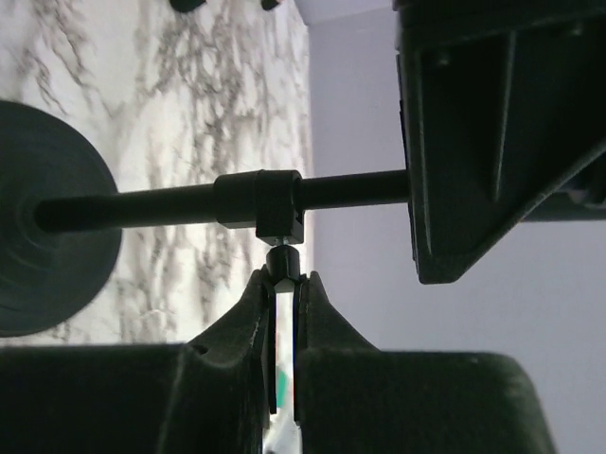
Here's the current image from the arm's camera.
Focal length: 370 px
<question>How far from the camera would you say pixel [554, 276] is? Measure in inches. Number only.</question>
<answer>22.9</answer>
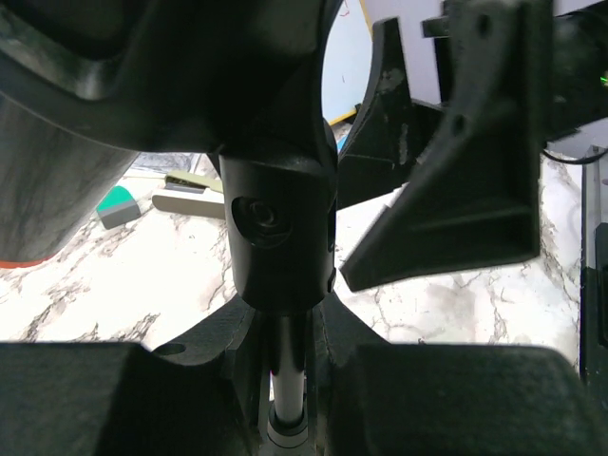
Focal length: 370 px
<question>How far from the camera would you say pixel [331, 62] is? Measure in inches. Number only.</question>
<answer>22.9</answer>
